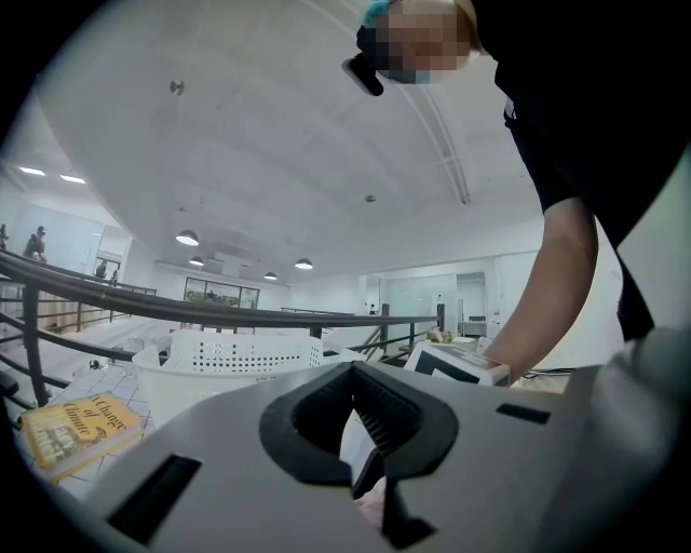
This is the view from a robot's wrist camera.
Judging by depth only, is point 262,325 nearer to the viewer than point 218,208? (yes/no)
yes
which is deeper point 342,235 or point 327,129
point 342,235
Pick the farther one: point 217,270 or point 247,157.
point 217,270
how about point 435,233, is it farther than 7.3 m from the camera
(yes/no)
no
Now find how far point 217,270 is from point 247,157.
around 4.96 m
